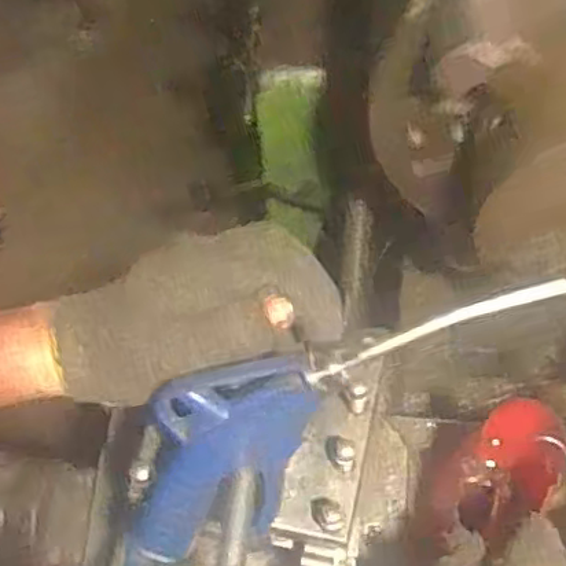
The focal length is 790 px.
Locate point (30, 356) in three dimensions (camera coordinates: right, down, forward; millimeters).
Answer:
(-132, 40, 418)

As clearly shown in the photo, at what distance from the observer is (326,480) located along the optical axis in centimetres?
46.7

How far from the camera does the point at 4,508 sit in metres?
0.641

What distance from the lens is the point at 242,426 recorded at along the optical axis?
384mm

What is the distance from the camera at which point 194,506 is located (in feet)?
1.342

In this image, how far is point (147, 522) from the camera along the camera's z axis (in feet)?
1.406

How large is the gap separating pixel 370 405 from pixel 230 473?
0.426ft

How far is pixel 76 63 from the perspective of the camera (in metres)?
2.090

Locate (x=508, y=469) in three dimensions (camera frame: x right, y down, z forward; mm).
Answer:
(180, 149, 609)

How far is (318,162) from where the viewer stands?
1.029m

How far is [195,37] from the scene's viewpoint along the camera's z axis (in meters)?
2.074

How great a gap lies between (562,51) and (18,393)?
409mm

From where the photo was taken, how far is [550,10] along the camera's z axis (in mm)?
542

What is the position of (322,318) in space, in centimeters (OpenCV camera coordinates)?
(2.1, 2.0, 41.5)
